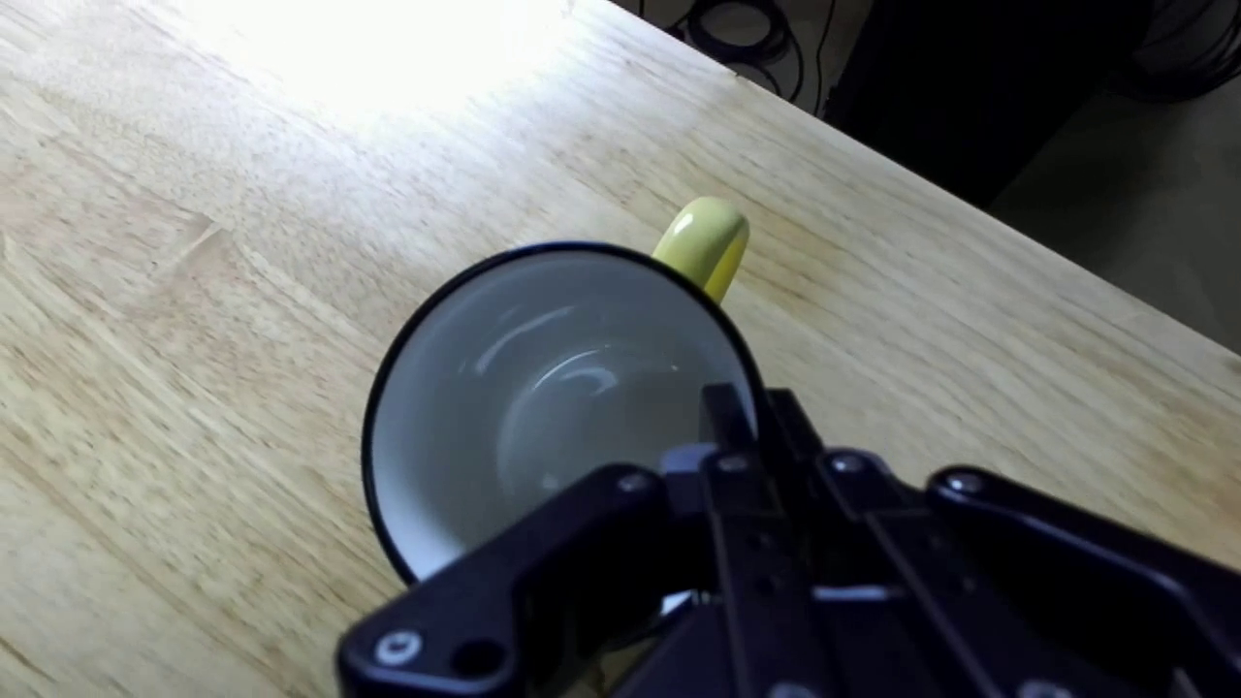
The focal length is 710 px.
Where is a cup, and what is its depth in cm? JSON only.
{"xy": [554, 360], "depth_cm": 19.0}
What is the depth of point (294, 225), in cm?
28.5
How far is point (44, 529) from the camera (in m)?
0.24
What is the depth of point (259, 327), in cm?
26.9
